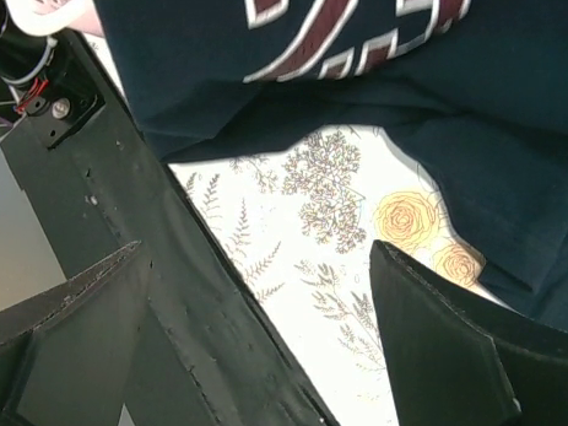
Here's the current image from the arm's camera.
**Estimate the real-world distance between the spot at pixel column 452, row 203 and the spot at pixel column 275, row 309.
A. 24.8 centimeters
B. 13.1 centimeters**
B.

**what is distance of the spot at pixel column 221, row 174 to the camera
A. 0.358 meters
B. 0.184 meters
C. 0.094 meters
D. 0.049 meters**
A.

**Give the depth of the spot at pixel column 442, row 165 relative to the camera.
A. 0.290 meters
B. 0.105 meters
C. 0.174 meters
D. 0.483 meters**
A.

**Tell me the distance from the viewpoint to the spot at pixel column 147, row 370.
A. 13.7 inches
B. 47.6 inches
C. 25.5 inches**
A.

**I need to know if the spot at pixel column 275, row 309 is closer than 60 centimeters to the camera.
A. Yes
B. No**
A.

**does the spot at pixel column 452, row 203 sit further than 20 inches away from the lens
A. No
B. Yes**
A.

